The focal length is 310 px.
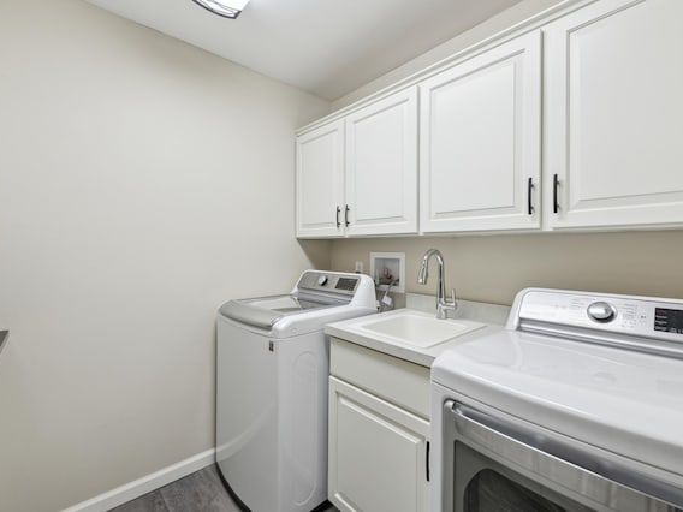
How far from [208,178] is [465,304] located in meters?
1.61

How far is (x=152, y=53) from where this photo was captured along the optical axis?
169cm

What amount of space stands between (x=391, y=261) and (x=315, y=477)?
1.22m

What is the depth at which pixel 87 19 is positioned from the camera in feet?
4.98

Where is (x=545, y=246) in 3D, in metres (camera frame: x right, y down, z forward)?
(0.91, -0.04, 1.35)

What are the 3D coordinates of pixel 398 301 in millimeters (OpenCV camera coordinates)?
(361, 281, 1938)

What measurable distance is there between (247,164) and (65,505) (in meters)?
1.91

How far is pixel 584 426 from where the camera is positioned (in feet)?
1.84

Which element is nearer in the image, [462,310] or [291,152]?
[462,310]

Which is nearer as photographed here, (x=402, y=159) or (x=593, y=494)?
(x=593, y=494)

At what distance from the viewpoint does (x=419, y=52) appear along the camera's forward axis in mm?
1793

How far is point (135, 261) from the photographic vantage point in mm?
1655

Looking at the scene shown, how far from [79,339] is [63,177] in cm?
74

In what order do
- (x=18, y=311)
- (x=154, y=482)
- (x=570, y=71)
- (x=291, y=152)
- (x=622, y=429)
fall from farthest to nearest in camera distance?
(x=291, y=152)
(x=154, y=482)
(x=18, y=311)
(x=570, y=71)
(x=622, y=429)

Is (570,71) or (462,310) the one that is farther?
(462,310)

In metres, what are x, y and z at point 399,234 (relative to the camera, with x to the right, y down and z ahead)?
(0.30, -0.11, 1.59)

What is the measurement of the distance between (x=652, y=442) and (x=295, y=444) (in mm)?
1276

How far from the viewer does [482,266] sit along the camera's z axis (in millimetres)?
1560

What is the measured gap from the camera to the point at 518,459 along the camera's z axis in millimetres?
655

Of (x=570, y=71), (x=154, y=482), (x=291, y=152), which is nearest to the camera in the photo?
(x=570, y=71)

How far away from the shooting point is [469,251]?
1.61 metres

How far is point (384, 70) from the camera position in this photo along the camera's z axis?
6.54 feet

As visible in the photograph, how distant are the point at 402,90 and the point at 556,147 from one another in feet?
2.59
